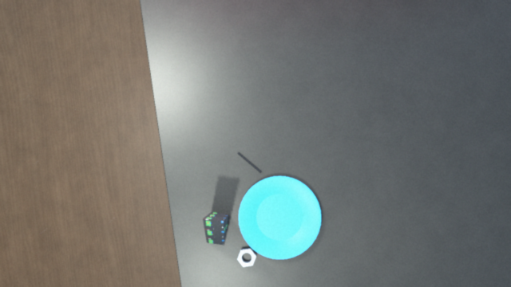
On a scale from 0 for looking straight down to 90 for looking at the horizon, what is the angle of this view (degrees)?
4°.
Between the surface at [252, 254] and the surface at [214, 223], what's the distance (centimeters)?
19 centimeters.
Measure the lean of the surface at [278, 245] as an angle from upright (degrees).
70°.
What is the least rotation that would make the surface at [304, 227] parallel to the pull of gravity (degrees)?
70°.
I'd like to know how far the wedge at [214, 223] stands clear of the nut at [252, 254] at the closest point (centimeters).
4 centimeters.
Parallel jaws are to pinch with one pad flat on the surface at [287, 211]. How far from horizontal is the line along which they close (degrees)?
90°.
